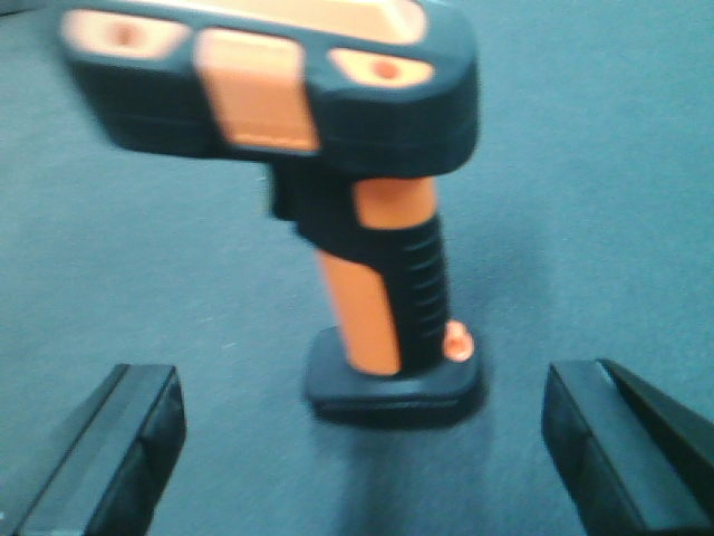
Compare the depth of the spot at (412,104) and the spot at (401,490). Which is farther?
A) the spot at (401,490) B) the spot at (412,104)
A
When you look at this photo, can you tell me which of the two, the spot at (93,194) or the spot at (604,341), is positioned farther away from the camera that took it?
A) the spot at (604,341) B) the spot at (93,194)
B
how far the spot at (388,183) from the spot at (93,194)
A) 0.348 m B) 0.702 m
A
Find out if the spot at (363,486) is farther than 0.5 m from the camera
A) No B) Yes
A
Is the spot at (388,183) at less than 0.07 m from the camera?
A) Yes B) No
B
Find the distance between the spot at (595,53) and the camera.
A) 0.879 m B) 0.433 m
B
